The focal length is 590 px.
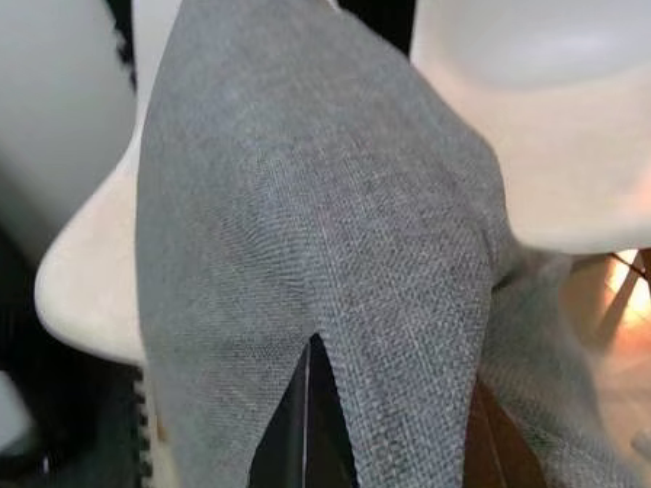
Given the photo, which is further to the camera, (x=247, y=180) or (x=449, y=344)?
(x=247, y=180)

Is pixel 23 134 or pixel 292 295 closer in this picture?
pixel 292 295

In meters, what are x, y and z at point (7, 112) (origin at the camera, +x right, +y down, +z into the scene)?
(-0.502, -0.208, 0.932)

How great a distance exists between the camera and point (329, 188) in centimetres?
11.0

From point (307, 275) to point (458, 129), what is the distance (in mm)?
59

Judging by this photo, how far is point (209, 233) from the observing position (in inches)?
5.93

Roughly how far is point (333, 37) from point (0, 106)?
3.055ft

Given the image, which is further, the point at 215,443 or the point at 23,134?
the point at 23,134

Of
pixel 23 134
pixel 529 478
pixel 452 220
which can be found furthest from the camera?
pixel 23 134

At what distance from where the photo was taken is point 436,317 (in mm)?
81

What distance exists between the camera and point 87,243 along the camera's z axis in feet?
2.412

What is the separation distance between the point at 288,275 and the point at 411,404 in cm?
4.2

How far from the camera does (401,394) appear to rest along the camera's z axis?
7.3 cm

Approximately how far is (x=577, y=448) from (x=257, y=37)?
131 millimetres

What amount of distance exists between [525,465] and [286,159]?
7.7 cm

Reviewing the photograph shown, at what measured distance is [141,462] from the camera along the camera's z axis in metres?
1.075

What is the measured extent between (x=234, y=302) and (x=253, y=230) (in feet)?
0.068

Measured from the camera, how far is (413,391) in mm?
74

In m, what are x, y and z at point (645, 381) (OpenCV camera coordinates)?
(0.627, 0.269, 1.141)

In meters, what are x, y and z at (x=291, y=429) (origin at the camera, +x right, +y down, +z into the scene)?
(-0.004, 0.023, 0.072)

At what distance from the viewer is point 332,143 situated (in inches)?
4.74

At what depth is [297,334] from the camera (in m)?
0.107

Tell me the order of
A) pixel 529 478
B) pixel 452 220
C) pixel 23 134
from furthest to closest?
pixel 23 134, pixel 452 220, pixel 529 478
